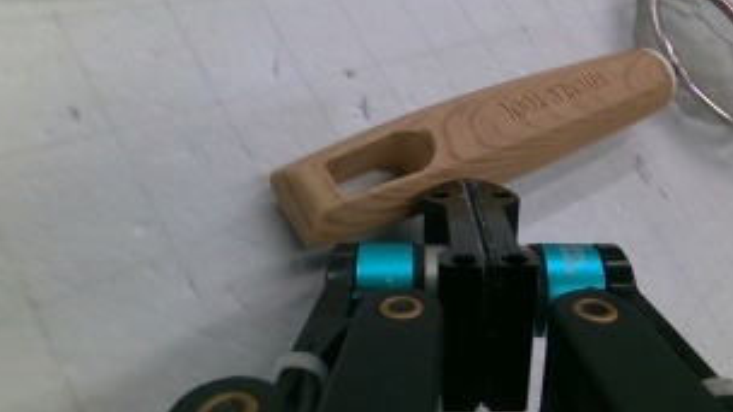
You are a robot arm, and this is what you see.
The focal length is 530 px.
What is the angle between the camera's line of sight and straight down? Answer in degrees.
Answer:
34 degrees.
